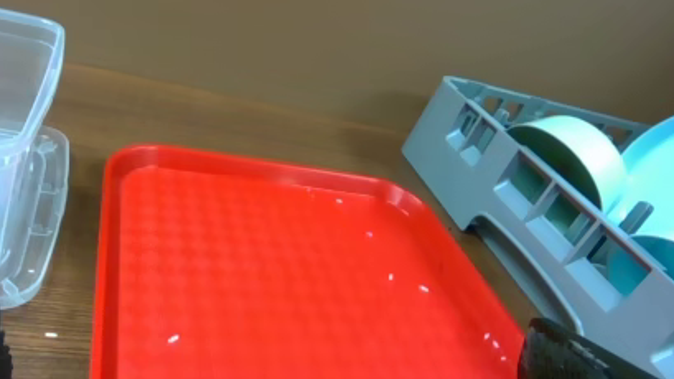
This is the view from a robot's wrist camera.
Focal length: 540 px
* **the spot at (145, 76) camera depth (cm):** 57
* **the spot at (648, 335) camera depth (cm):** 38
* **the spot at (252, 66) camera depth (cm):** 60
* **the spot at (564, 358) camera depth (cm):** 9
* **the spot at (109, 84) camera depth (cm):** 53
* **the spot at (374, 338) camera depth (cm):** 37
